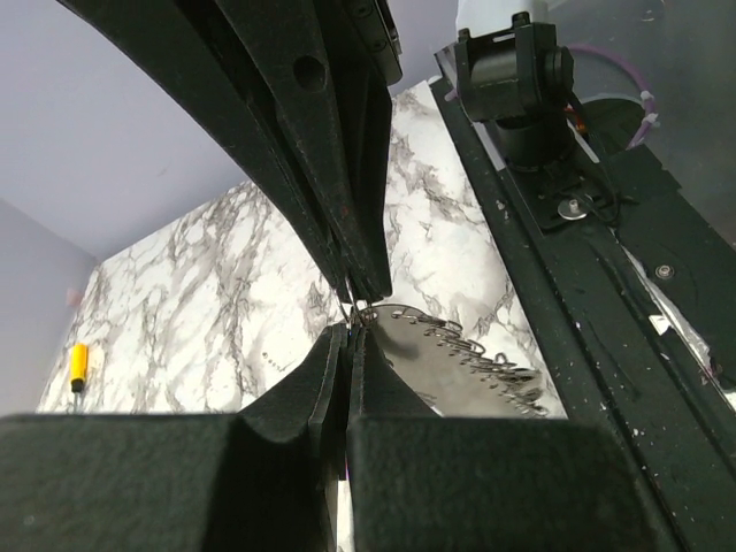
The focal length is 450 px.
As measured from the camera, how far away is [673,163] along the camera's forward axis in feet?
1.274

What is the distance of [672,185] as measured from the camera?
377mm

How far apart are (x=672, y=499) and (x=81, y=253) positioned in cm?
97.6

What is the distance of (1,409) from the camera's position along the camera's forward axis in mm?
644

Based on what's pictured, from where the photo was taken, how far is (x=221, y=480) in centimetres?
3.4

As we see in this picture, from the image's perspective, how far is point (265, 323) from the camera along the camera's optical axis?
53.1 centimetres

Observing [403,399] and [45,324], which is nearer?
[403,399]

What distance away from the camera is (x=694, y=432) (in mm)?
280

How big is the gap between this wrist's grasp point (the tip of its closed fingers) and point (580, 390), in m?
0.248

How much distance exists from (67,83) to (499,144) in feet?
2.015

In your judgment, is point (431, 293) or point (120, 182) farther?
point (120, 182)

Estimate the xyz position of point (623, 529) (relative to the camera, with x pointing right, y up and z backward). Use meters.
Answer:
(0.016, -0.016, -0.029)

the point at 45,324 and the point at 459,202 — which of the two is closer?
the point at 459,202

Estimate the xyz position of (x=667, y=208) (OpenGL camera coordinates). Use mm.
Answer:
(243, 60, -367)

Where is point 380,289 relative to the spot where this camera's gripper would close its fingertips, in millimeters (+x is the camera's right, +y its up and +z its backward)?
(10, 16, -10)

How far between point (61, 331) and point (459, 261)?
0.711 metres

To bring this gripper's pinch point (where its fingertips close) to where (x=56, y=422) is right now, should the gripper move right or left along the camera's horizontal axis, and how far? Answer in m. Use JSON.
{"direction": "left", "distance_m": 0.017}

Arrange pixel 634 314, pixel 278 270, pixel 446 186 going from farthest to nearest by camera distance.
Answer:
pixel 278 270
pixel 446 186
pixel 634 314

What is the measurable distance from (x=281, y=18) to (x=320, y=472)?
95mm

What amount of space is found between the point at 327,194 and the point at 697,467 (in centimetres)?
28.6

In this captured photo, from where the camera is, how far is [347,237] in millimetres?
145

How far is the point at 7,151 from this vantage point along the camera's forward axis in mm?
706

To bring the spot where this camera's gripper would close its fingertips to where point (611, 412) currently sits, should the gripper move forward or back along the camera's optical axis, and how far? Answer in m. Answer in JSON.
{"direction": "forward", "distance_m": 0.163}

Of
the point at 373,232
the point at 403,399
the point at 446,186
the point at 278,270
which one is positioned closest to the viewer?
the point at 403,399

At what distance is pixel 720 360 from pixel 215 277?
57.0cm

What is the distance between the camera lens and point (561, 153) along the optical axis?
1.426 ft

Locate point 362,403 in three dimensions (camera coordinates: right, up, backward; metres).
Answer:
(-0.002, -0.023, -0.084)
